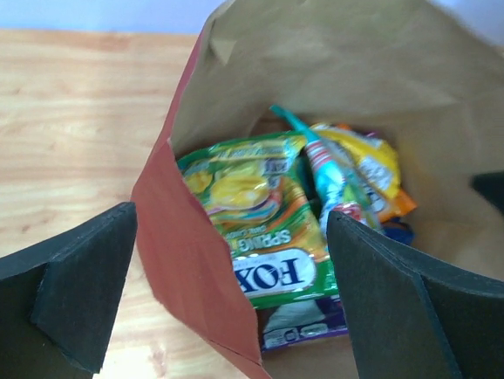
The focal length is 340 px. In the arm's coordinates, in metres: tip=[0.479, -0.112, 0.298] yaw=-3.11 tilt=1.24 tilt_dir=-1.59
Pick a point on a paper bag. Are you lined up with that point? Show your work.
Paper bag: at (330, 44)
Spot straight below the gripper: (196, 267)
Error right in the picture ~ 0.085 m
Error up in the picture ~ 0.156 m
Picture right, in the arm's axes = (cos(yaw), sin(yaw)) = (cos(-3.11), sin(-3.11)) = (-1.000, -0.032)
Picture up, in the arm's axes = (-sin(yaw), cos(yaw)) = (0.032, -1.000)
Move = error right * picture right + error up * picture up = 0.085 * (-1.000, -0.032) + 0.156 * (0.032, -1.000) = (-0.080, -0.159) m
New position = tip + move = (0.479, -0.112) + (-0.080, -0.159) = (0.399, -0.271) m
Distance to move = sqrt((-0.080)**2 + (-0.159)**2) = 0.178 m
Lined up (within 0.02 m)? 0.178 >= 0.02, so no
